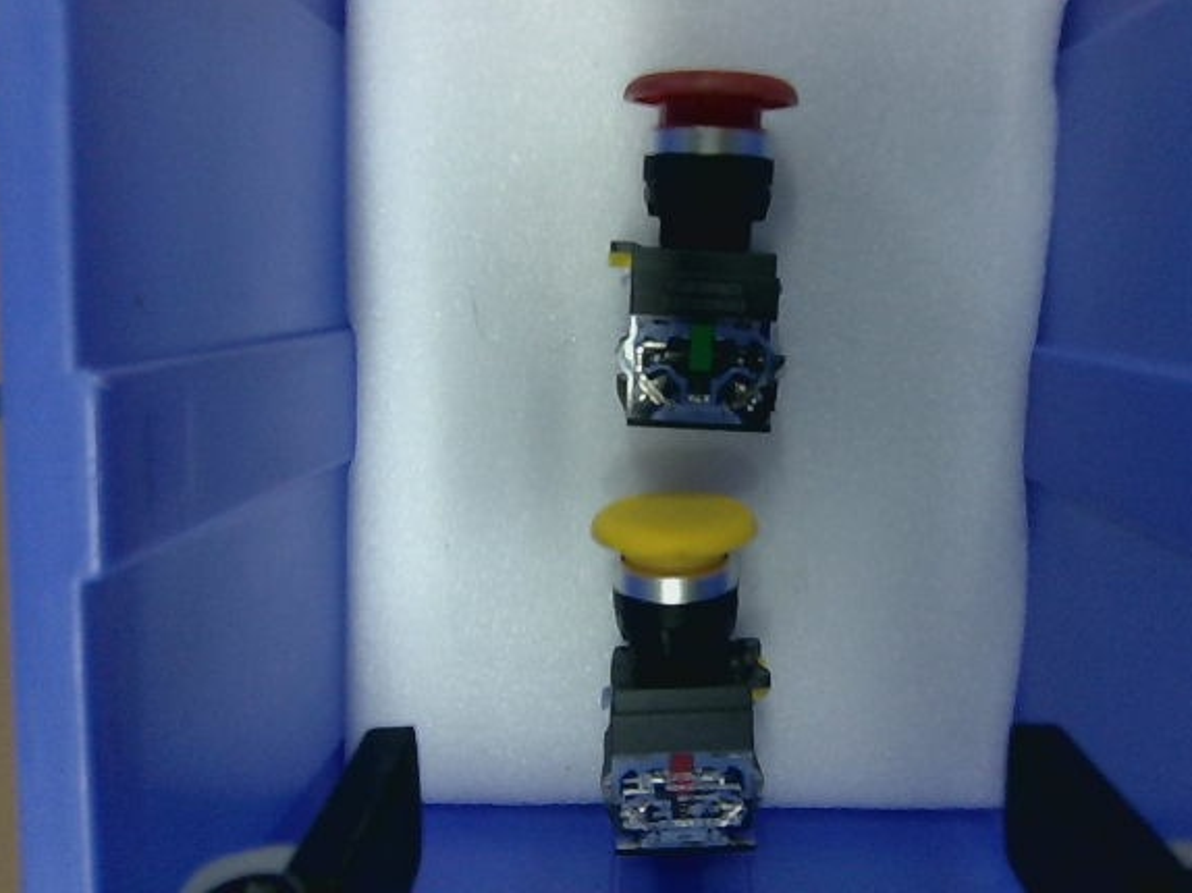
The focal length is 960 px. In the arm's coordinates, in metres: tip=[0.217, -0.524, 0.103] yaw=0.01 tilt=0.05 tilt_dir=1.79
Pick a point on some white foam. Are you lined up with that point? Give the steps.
White foam: pixel (505, 15)
Going straight down, the gripper lands at: (706, 635)
Gap right in the picture ≈ -0.045 m
Gap up in the picture ≈ 0.145 m
Picture right, in the arm's axes = (cos(yaw), sin(yaw)) = (cos(0.01), sin(0.01)) = (1.000, 0.010)
Picture up, in the arm's axes = (-sin(yaw), cos(yaw)) = (-0.010, 1.000)
Move = gap right × picture right + gap up × picture up = -0.045 × (1.000, 0.010) + 0.145 × (-0.010, 1.000) = (-0.046, 0.145) m
Target = tip + move = (0.217, -0.524) + (-0.046, 0.145) = (0.171, -0.379) m
Length of the move = √((-0.046)² + 0.145²) = 0.152 m
Lined up (within 0.02 m)? 0.152 ≥ 0.02, so no
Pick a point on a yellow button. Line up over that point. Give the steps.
Yellow button: pixel (667, 534)
Going straight down, the gripper lands at: (706, 635)
Gap right in the picture ≈ -0.008 m
Gap up in the picture ≈ 0.023 m
Picture right, in the arm's axes = (cos(yaw), sin(yaw)) = (cos(0.01), sin(0.01)) = (1.000, 0.010)
Picture up, in the arm's axes = (-sin(yaw), cos(yaw)) = (-0.010, 1.000)
Move = gap right × picture right + gap up × picture up = -0.008 × (1.000, 0.010) + 0.023 × (-0.010, 1.000) = (-0.008, 0.023) m
Target = tip + move = (0.217, -0.524) + (-0.008, 0.023) = (0.209, -0.501) m
Length of the move = √((-0.008)² + 0.023²) = 0.024 m
Lined up before moving (within 0.02 m)? 0.024 ≥ 0.02, so no
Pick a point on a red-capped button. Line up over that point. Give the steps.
Red-capped button: pixel (717, 98)
Going straight down, the gripper lands at: (706, 635)
Gap right in the picture ≈ 0.004 m
Gap up in the picture ≈ 0.117 m
Picture right, in the arm's axes = (cos(yaw), sin(yaw)) = (cos(0.01), sin(0.01)) = (1.000, 0.010)
Picture up, in the arm's axes = (-sin(yaw), cos(yaw)) = (-0.010, 1.000)
Move = gap right × picture right + gap up × picture up = 0.004 × (1.000, 0.010) + 0.117 × (-0.010, 1.000) = (0.003, 0.117) m
Target = tip + move = (0.217, -0.524) + (0.003, 0.117) = (0.220, -0.407) m
Length of the move = √(0.003² + 0.117²) = 0.117 m
Lined up before moving (within 0.02 m)? 0.117 ≥ 0.02, so no
